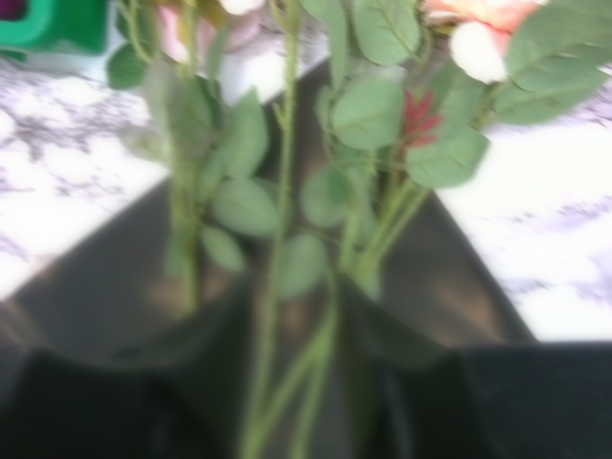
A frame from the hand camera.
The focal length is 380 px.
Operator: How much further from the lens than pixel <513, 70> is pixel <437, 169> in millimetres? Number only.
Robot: 28
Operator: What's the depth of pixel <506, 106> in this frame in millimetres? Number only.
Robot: 165
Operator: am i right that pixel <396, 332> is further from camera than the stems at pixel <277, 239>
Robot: No
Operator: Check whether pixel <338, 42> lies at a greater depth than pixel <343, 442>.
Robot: No
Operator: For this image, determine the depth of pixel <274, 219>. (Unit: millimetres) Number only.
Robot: 219
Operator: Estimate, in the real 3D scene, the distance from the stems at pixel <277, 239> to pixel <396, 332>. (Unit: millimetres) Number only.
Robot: 143
